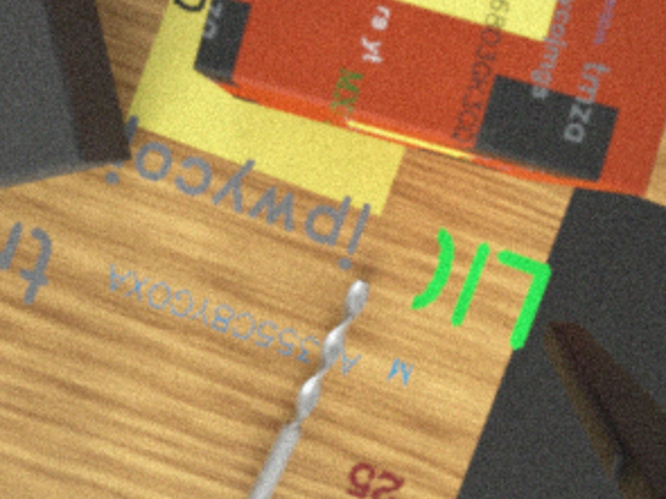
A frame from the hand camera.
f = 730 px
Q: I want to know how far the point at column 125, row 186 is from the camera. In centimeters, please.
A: about 17.0 cm
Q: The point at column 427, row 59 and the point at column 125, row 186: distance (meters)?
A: about 0.091 m
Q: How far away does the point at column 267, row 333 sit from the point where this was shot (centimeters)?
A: about 17.6 cm
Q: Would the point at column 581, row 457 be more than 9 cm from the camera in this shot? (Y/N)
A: Y
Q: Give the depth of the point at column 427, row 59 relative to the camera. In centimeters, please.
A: about 10.5 cm
